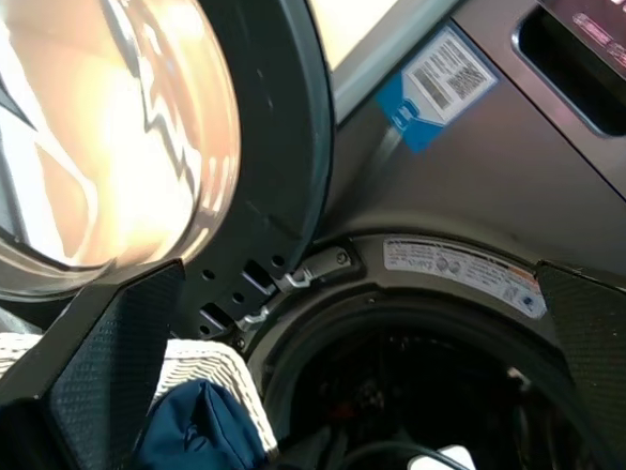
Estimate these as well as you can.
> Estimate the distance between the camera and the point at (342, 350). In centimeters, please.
34.8cm
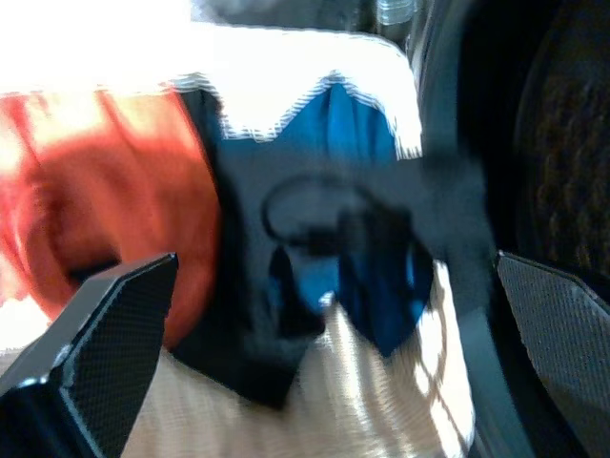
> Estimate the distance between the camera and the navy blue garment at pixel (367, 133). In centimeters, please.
25.8cm
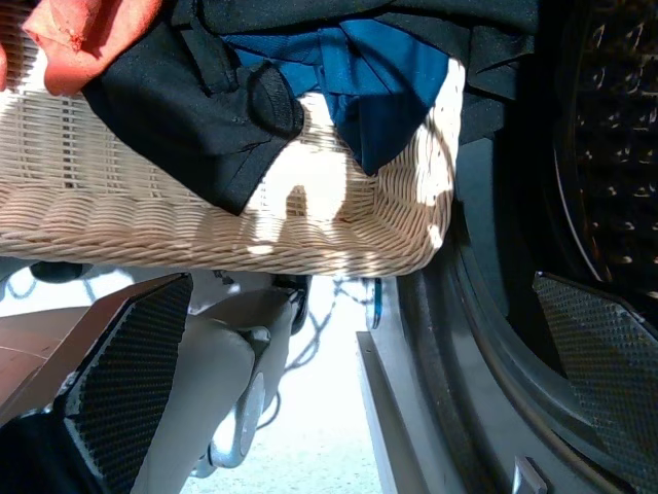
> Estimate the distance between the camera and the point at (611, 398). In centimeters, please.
8.1cm
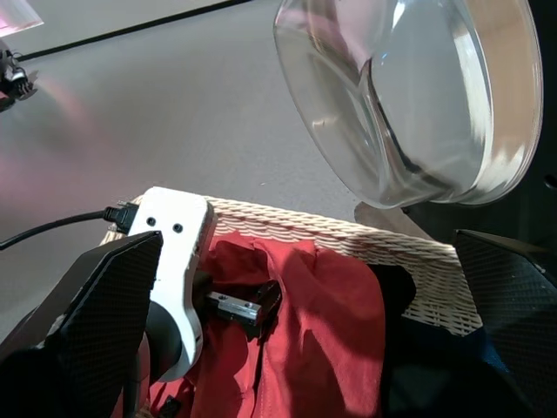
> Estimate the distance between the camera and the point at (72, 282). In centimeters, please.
7.2cm
